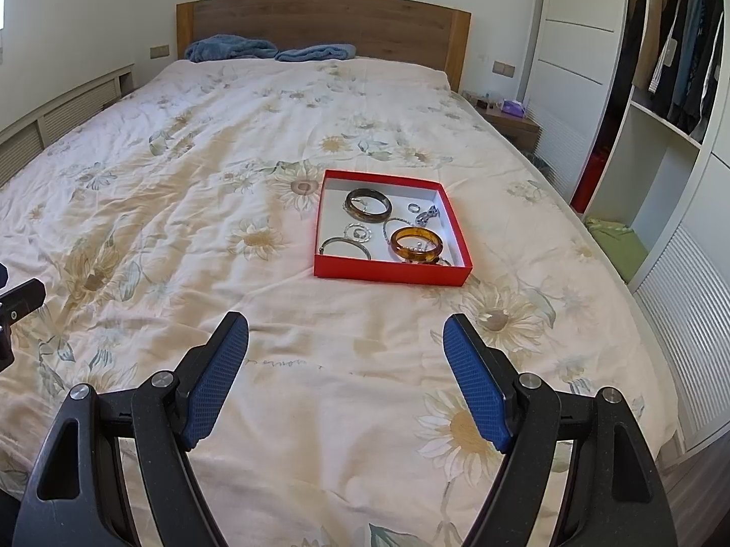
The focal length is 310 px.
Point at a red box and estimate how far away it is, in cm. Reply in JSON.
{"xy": [387, 267], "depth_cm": 37.8}
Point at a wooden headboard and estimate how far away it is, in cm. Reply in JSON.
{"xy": [387, 28], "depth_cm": 157.0}
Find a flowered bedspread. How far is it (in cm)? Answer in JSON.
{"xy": [171, 212], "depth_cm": 47.1}
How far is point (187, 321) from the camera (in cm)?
31.7
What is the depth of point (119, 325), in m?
0.291
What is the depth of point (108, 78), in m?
1.474
